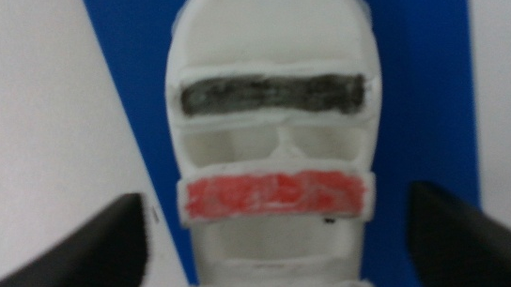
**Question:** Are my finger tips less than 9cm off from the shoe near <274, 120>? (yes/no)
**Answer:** yes

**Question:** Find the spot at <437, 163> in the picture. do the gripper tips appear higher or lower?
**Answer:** lower

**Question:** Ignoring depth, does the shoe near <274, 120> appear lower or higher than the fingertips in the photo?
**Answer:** higher

